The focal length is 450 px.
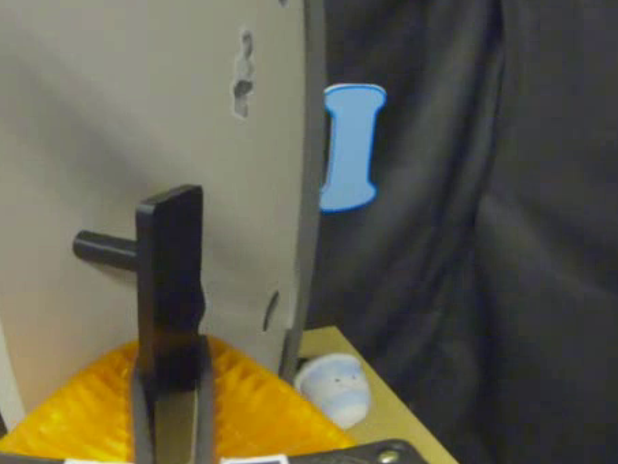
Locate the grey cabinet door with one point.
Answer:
[115, 109]

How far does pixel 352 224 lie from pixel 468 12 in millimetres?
614

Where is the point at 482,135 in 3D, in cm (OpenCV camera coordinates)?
(41.9, -23.5, 98.0)

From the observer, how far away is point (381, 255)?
101.3 centimetres

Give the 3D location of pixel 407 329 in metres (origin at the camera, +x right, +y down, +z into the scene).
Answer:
(0.266, 0.292, 1.133)

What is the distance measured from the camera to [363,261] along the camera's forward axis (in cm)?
100.5

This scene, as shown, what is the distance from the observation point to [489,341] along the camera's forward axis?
1037 mm

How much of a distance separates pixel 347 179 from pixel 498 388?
0.715m

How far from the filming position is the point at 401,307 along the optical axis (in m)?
1.099

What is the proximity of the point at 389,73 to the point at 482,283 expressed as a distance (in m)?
0.604

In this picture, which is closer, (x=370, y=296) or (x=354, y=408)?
(x=354, y=408)

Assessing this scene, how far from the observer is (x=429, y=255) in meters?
1.067

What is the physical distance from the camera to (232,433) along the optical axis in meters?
0.097

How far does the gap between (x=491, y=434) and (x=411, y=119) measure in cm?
93.2

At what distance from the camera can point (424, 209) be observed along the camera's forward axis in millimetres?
999

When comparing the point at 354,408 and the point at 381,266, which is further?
the point at 381,266

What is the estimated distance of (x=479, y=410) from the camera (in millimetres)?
1047
